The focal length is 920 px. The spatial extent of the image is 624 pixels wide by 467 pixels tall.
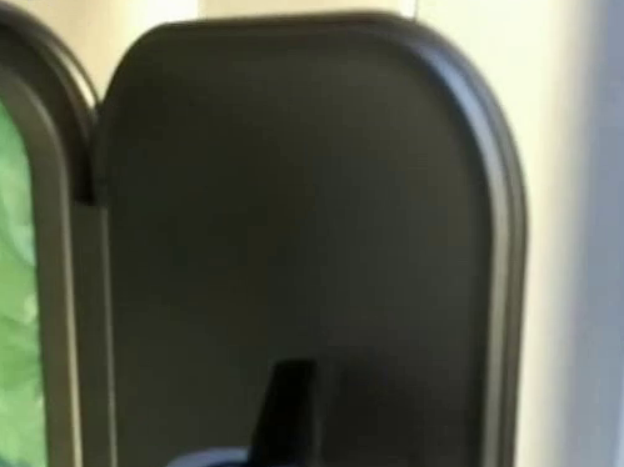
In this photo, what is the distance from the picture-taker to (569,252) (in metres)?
0.350

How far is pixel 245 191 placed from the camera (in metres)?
0.188

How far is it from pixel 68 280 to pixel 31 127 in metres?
0.035

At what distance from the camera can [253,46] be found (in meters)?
0.182

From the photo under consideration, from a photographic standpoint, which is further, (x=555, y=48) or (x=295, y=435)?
(x=555, y=48)

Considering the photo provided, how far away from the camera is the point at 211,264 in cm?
19.6

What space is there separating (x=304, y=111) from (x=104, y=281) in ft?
0.219

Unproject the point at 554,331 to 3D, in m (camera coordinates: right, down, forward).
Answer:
(0.096, 0.039, 0.355)

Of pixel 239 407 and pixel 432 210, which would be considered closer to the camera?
pixel 432 210

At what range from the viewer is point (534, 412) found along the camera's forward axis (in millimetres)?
362

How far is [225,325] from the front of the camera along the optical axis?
7.69 inches

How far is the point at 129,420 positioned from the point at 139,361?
15 mm

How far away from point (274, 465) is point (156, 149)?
0.312 feet

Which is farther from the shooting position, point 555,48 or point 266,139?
point 555,48

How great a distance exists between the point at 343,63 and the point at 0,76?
0.074 m

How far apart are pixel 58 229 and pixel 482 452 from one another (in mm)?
108

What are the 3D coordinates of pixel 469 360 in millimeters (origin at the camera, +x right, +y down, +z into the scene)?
(28, 23, 163)

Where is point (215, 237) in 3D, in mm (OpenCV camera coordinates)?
(-20, 1, 194)

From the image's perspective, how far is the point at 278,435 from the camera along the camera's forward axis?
0.129 meters

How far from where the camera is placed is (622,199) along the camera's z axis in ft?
1.113

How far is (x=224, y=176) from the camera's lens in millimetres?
190

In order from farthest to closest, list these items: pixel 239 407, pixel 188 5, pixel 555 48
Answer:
pixel 188 5 > pixel 555 48 > pixel 239 407

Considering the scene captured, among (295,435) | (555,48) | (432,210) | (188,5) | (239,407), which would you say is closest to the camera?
(295,435)
